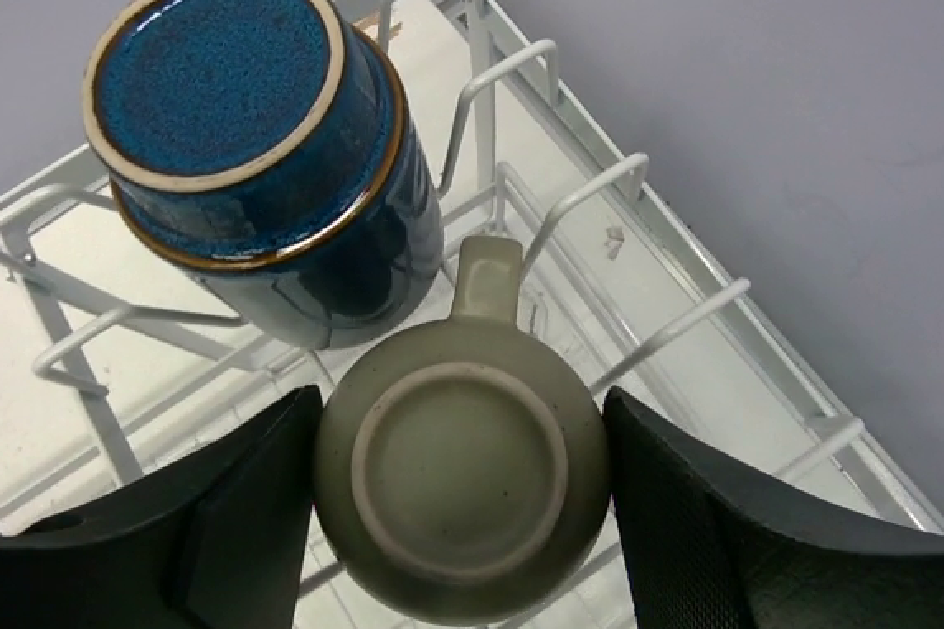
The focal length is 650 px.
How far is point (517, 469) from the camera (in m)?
0.116
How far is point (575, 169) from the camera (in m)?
0.440
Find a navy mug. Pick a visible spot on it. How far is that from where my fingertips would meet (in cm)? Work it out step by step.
Where the fingertips would meet: at (459, 389), depth: about 14.9 cm
Navy mug: at (251, 134), depth: about 11.3 cm
Ahead = object depth - fingertip depth = 11.3 - 14.9 = -3.6 cm
Right of the fingertips: about -3.6 cm
Down from the fingertips: about -4.9 cm
Total distance = sqrt(ahead^2 + right^2 + down^2) = sqrt((-3.6)^2 + (-3.6)^2 + (-4.9)^2) = 7.1 cm
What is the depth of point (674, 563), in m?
0.096
